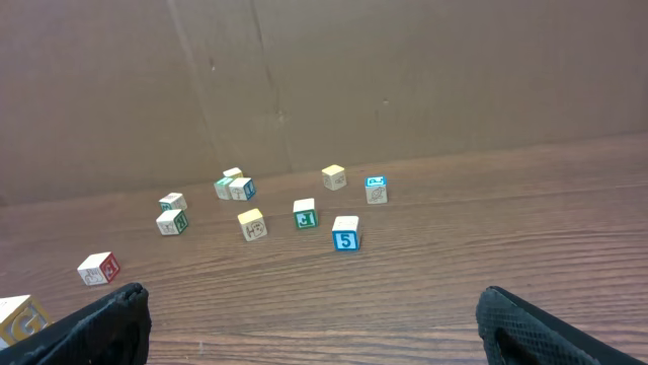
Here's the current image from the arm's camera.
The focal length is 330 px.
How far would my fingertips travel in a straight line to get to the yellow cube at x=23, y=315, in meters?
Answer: The separation between the fingertips and the yellow cube at x=23, y=315 measures 0.249 m.
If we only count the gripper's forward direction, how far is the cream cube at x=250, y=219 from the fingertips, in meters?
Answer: For the fingertips to be even with the cream cube at x=250, y=219, the arm must advance 0.318 m.
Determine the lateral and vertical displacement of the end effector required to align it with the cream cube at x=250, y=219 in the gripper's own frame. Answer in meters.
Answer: In the end effector's frame, pointing the fingers straight at the cream cube at x=250, y=219 calls for a shift of 0.099 m left and 0.165 m down.
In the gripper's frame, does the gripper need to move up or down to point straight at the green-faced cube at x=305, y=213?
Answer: For pointing at the green-faced cube at x=305, y=213, the required vertical shift in the gripper's frame is down.
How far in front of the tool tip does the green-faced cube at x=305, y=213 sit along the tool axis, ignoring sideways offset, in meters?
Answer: The approach depth from the fingertips to the green-faced cube at x=305, y=213 is about 0.323 m.
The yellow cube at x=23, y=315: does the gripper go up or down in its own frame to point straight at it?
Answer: In the gripper's frame, the vertical direction toward the yellow cube at x=23, y=315 is down.
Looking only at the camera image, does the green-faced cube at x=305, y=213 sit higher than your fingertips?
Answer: Yes.
